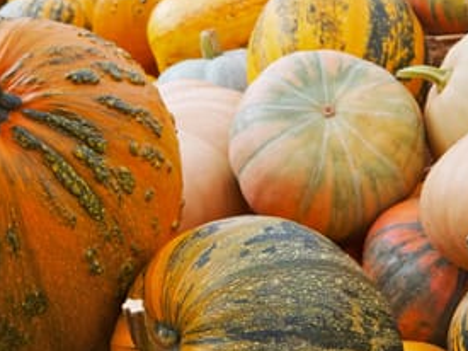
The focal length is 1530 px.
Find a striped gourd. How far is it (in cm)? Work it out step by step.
Position in the image: (337, 21)
Edge pixels: (257, 19), (419, 23)
Size in pixels = sqrt((419 - 257)**2 + (23 - 19)**2) = 162 px
Actual size ~ 19.7 cm
Depth = focal length * actual size / size in pixels = 1530 * 19.7 / 162 = 186.1 cm
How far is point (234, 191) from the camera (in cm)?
167.4
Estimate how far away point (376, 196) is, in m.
1.62
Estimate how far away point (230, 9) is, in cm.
223.3
